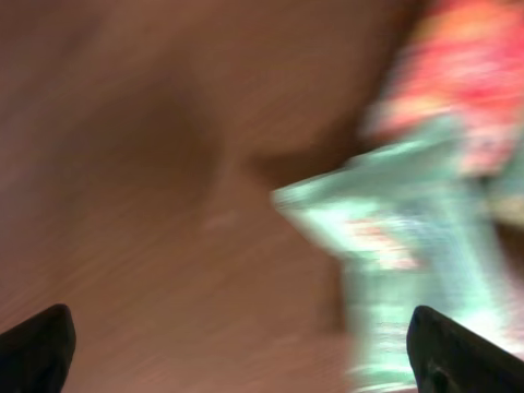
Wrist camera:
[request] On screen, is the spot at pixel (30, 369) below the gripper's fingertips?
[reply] yes
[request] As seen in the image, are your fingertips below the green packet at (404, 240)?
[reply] yes
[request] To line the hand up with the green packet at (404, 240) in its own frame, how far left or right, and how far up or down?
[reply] 86 millimetres right / 26 millimetres down
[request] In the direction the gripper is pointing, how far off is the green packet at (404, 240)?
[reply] 86 millimetres
